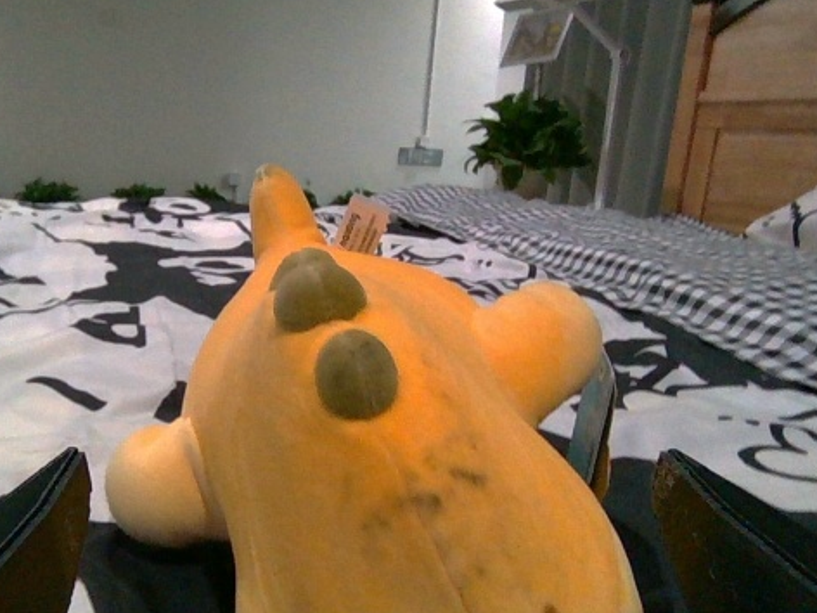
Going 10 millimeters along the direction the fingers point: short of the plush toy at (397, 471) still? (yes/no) Yes
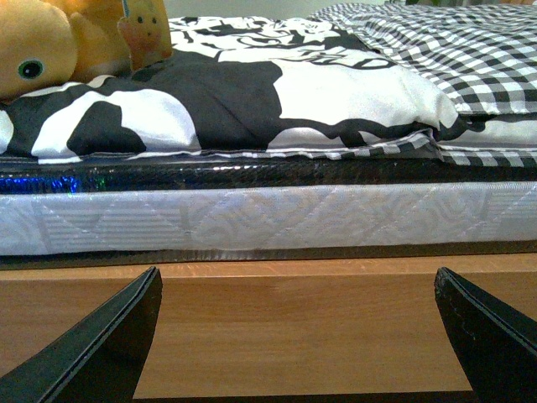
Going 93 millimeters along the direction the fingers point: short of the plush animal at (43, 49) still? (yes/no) Yes
